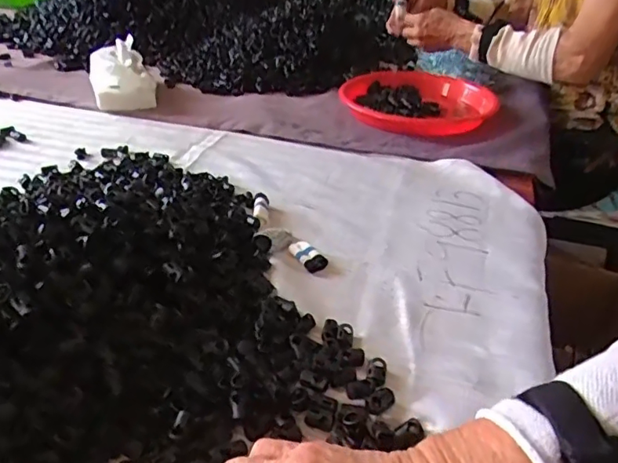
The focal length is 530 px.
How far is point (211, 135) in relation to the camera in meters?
0.755

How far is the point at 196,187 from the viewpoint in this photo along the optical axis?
595 mm

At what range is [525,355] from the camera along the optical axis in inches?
16.04

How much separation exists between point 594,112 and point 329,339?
0.548 metres

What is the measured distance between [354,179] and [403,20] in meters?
0.346

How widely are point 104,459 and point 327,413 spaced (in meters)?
0.144

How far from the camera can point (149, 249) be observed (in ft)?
1.372

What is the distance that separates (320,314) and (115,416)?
0.584ft

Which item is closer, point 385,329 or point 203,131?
point 385,329

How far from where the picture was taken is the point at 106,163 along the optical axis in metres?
0.667

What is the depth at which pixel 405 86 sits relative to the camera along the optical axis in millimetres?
833

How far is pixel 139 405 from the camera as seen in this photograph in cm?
34.9

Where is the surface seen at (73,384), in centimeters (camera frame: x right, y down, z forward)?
(-15.1, 9.8, 34.0)

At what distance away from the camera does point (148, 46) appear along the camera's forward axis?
1055 millimetres

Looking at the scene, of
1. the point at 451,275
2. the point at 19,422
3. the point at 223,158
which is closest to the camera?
the point at 19,422

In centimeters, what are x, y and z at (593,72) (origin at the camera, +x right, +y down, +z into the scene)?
(35.7, -20.0, 66.7)

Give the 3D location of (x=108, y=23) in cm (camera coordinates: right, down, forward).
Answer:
(-38.9, -40.4, 103.4)

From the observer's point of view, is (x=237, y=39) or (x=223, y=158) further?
(x=237, y=39)

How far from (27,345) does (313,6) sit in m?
0.801

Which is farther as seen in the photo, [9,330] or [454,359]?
[454,359]

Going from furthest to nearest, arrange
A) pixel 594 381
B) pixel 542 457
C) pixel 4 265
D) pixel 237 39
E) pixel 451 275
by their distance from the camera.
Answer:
pixel 237 39 > pixel 451 275 > pixel 4 265 > pixel 594 381 > pixel 542 457

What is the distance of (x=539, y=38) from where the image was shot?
637mm
